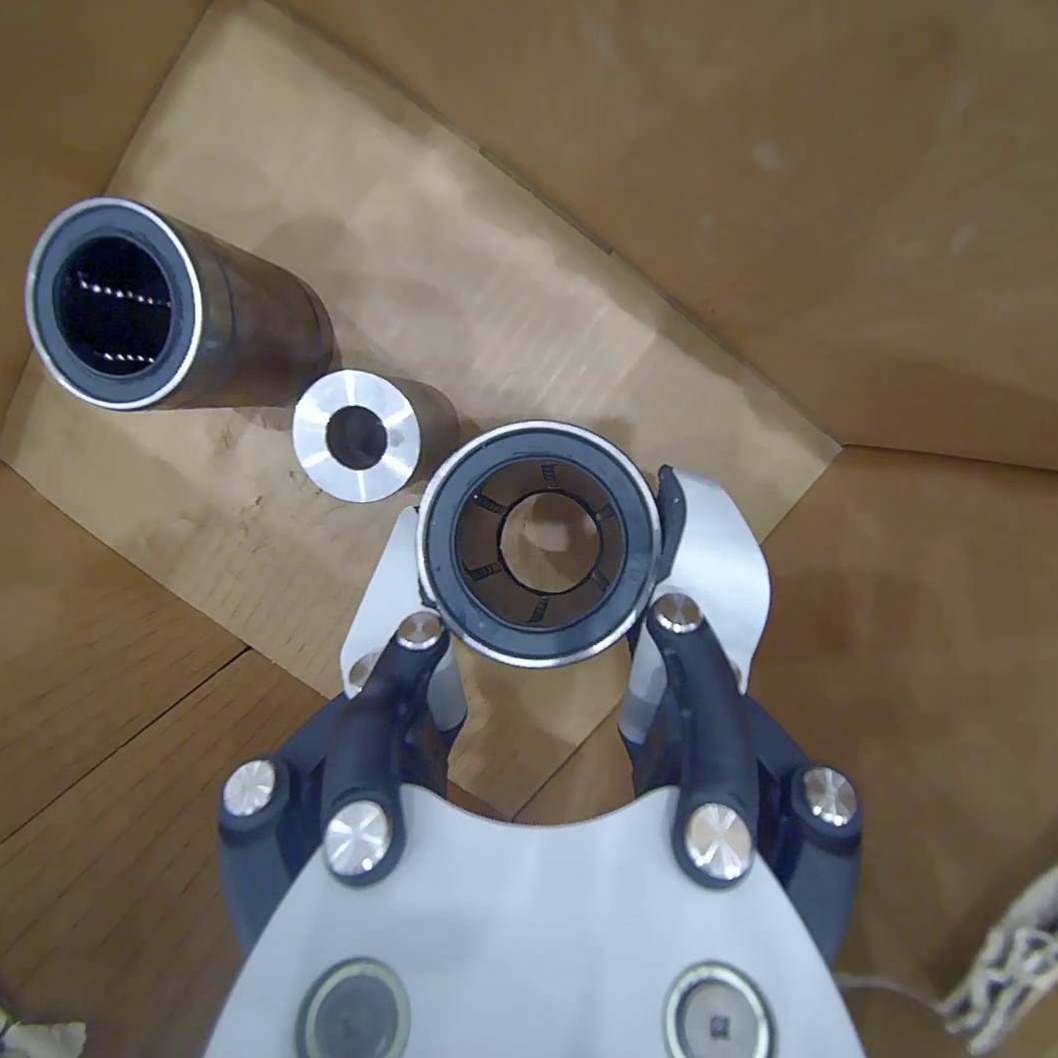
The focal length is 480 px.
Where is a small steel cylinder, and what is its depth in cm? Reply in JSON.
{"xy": [369, 435], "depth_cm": 14.6}
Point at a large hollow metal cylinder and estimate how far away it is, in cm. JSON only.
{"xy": [141, 310], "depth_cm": 13.3}
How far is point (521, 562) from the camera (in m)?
0.192
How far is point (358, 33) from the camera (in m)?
0.135
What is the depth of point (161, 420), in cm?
18.6
